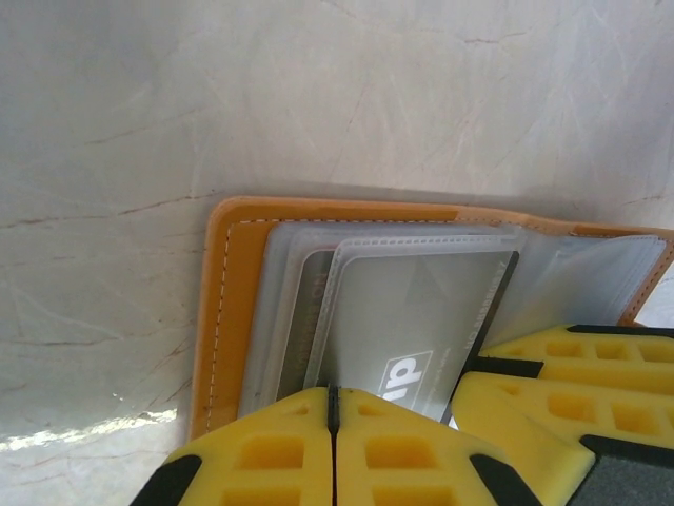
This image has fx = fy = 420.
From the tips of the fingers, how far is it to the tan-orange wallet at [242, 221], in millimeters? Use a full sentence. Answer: The gap from the gripper tips to the tan-orange wallet at [242, 221] is around 49 mm.
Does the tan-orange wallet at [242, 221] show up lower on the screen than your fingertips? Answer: No.
